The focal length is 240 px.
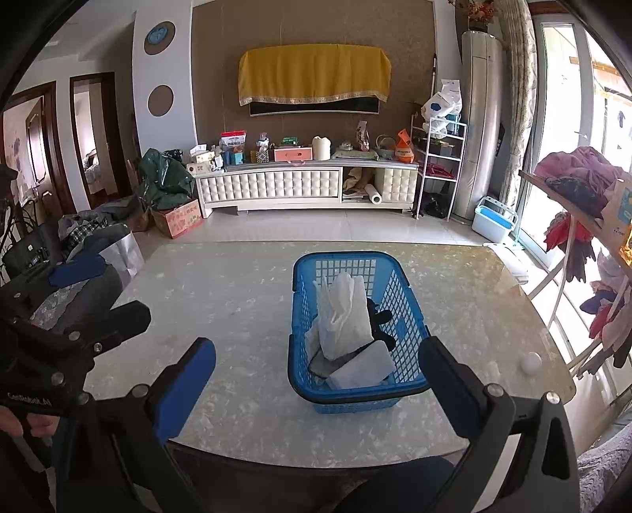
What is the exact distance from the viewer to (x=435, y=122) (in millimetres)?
1274

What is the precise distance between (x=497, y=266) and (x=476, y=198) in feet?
4.379

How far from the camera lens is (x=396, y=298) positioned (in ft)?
1.230

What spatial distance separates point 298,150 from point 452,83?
127.0cm

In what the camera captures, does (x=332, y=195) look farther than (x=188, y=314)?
Yes

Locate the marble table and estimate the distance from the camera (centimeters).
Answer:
(237, 300), 50.9 centimeters

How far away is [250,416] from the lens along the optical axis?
30.9 cm

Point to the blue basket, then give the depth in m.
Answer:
[389, 276], 0.410 m

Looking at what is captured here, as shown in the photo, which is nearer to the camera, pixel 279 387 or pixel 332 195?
pixel 279 387

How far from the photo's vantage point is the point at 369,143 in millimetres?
1625

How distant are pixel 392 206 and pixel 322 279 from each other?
153.2 centimetres

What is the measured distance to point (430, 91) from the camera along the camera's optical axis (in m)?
1.381

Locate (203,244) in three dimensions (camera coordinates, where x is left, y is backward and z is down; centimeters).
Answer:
(35.7, -69.6, -7.8)

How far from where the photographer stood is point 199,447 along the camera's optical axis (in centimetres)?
25.6

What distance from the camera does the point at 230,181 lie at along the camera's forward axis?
1578 millimetres

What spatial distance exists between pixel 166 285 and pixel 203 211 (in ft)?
4.379

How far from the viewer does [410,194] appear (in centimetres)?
169.8

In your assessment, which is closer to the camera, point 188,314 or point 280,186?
point 188,314

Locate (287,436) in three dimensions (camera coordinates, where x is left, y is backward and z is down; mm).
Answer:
(42, -285, 241)
